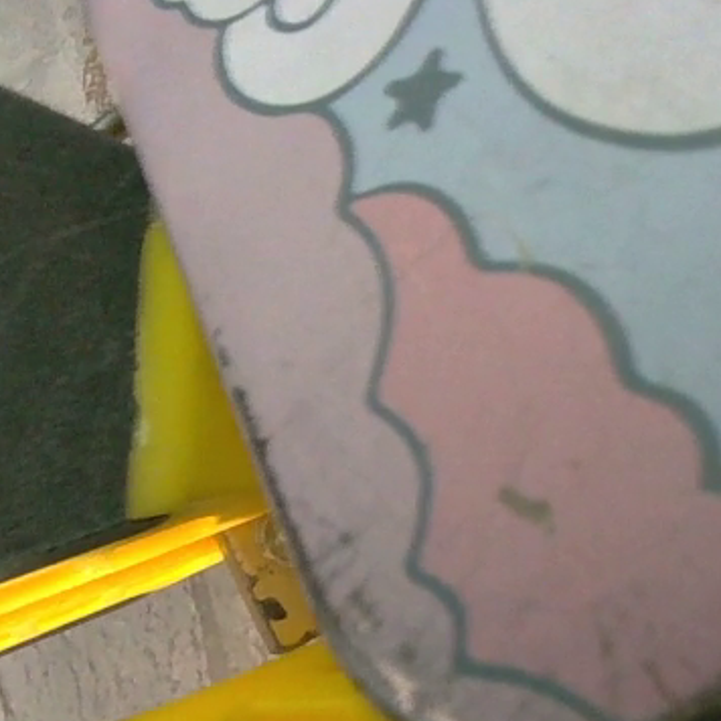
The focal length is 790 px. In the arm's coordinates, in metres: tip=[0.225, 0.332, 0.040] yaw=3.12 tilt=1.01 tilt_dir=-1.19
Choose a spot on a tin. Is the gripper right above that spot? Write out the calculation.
Tin: pixel (677, 274)
Spot straight below the gripper: (424, 654)
Offset right in the picture: about 0.046 m
Offset up in the picture: about 0.014 m
Picture right, in the arm's axes = (cos(yaw), sin(yaw)) = (cos(3.12), sin(3.12)) = (-1.000, 0.022)
Picture up, in the arm's axes = (-sin(yaw), cos(yaw)) = (-0.022, -1.000)
Move = offset right * picture right + offset up * picture up = 0.046 * (-1.000, 0.022) + 0.014 * (-0.022, -1.000) = (-0.046, -0.013) m
Target = tip + move = (0.225, 0.332) + (-0.046, -0.013) = (0.179, 0.319) m
Distance to move = sqrt((-0.046)^2 + (-0.013)^2) = 0.048 m
Lined up (within 0.02 m)? 0.048 >= 0.02, so no
